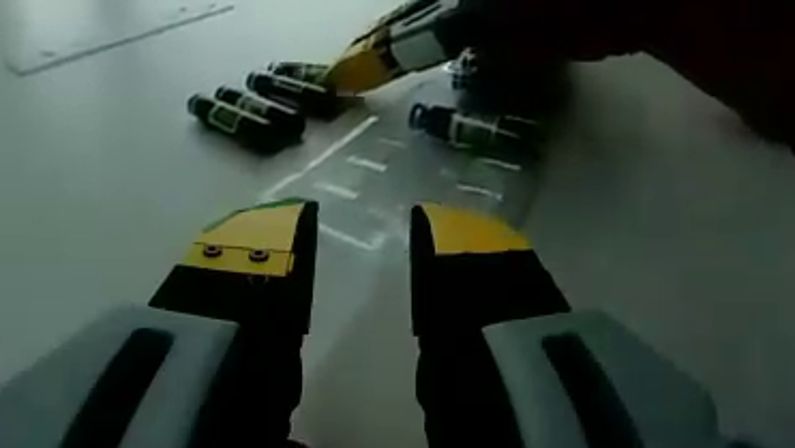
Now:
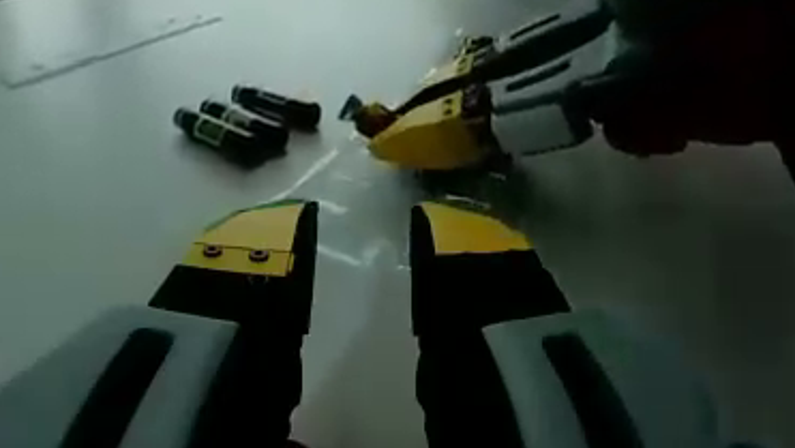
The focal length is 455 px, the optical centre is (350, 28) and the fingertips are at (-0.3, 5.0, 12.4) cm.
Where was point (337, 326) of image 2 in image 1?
[340, 309]
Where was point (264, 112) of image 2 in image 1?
[280, 99]
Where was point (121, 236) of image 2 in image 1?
[132, 224]
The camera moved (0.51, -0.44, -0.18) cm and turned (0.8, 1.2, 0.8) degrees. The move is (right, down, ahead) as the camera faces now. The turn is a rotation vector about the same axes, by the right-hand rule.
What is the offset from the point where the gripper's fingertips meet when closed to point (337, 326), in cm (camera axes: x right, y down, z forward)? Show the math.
Match in image 1: (340, 309)
Lens distortion: too large to triangulate
Depth ~ 14.8 cm
Right of the camera ~ -0.5 cm
Down from the camera ~ 11.5 cm
From the fingertips = (right, down, depth) - fingertips = (-0.5, 11.5, 14.8) - (-0.3, 5.0, 12.4) = (-0.2, 6.5, 2.4) cm
Between the fingers? no
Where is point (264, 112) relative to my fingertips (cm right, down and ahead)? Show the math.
Match in image 1: (280, 99)
Lens distortion: small
Corrected for the turn = (280, 99) rotated by (-0.8, -1.2, -0.8) degrees = (271, 107)
Parallax in x = 271 - 264 = 7 px, too small to triangulate
Depth ~ 31.1 cm
Right of the camera ~ -6.0 cm
Down from the camera ~ 5.9 cm
From the fingertips = (right, down, depth) - fingertips = (-6.0, 5.9, 31.1) - (-0.3, 5.0, 12.4) = (-5.7, 0.9, 18.7) cm
Between the fingers? no
